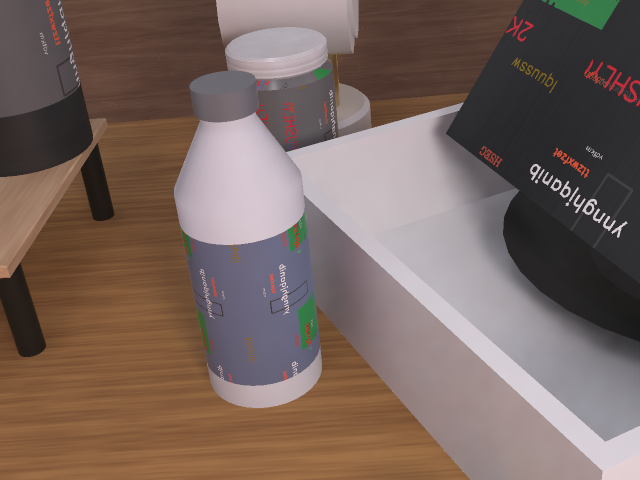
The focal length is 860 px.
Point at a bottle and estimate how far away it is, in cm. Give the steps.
Position in the image: (247, 249)
Endpoints: (223, 71), (265, 407)
Size in pixels = √((265 - 223)² + (407 - 71)²) = 339 px
True size ≈ 17.2 cm
Distance = focal length × true size / size in pixels = 860 × 17.2 / 339 = 43.6 cm
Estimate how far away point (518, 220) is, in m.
0.547
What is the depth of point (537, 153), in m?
0.478
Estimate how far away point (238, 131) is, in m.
0.387
